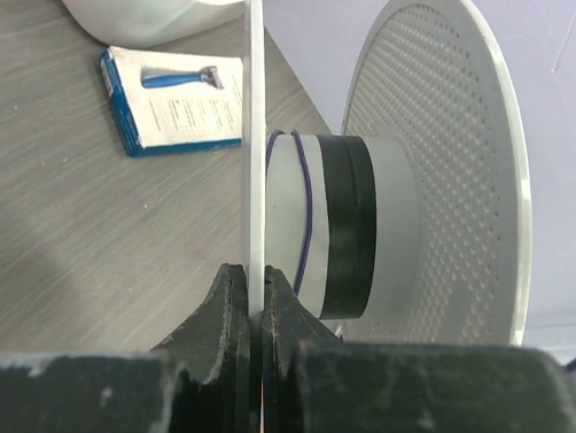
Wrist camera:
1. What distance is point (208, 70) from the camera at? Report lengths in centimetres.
55.0 cm
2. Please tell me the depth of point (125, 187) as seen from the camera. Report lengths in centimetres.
46.3 cm
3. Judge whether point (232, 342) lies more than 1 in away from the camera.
Yes
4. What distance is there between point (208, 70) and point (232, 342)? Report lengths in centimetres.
51.6 cm
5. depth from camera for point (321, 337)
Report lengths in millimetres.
86 mm
